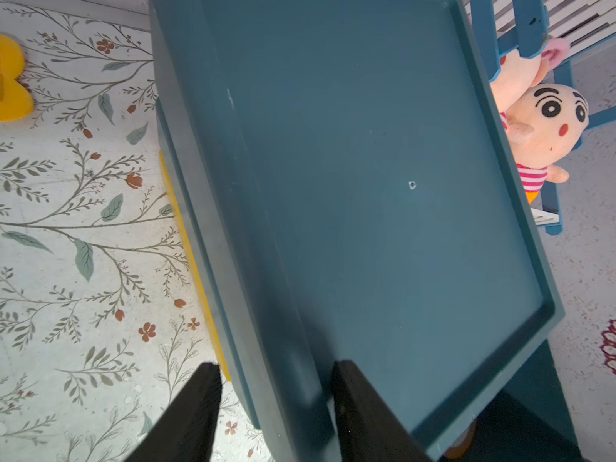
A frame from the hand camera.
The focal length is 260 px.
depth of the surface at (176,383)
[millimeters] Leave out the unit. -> 255
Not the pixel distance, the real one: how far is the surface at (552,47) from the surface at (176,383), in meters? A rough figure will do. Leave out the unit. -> 0.66
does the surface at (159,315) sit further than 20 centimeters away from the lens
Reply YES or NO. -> YES
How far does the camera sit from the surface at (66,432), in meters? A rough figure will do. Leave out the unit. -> 0.21
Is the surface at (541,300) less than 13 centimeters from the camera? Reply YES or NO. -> NO
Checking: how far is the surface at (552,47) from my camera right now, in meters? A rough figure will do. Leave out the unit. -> 0.42
